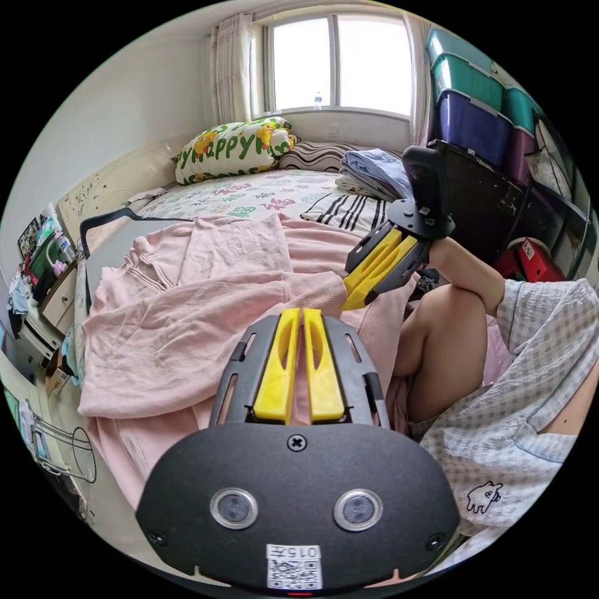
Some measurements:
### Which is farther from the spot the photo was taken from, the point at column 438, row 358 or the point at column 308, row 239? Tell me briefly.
The point at column 308, row 239 lies farther out.

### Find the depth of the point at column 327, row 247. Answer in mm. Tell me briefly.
About 387 millimeters from the camera.

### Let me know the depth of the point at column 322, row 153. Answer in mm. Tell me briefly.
1126 millimeters from the camera.

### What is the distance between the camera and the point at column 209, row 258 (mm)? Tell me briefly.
About 393 millimeters from the camera.

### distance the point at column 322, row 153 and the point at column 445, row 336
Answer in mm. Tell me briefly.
Looks like 1564 millimeters.

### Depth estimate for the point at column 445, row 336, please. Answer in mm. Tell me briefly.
That's 301 millimeters.

